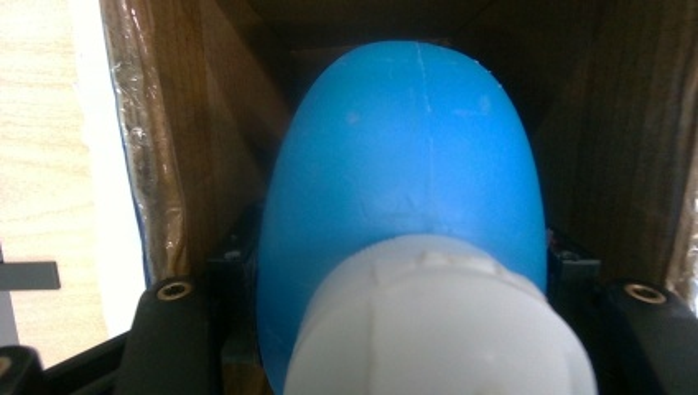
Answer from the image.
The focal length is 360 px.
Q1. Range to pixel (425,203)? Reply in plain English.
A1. The camera sees pixel (425,203) at a depth of 7.0 cm.

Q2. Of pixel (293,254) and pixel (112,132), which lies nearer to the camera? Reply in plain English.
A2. Depth-wise, of pixel (293,254) and pixel (112,132), the nearer is pixel (293,254).

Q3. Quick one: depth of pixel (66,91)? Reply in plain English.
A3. The distance between the lens and pixel (66,91) is 23.2 cm.

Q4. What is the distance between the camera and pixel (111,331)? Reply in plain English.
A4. The camera sees pixel (111,331) at a depth of 25.9 cm.

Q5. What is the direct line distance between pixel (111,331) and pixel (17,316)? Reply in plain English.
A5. A string stretched from pixel (111,331) to pixel (17,316) would measure 7.5 cm.

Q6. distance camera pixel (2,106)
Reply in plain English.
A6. Pixel (2,106) is at a depth of 23.6 cm.

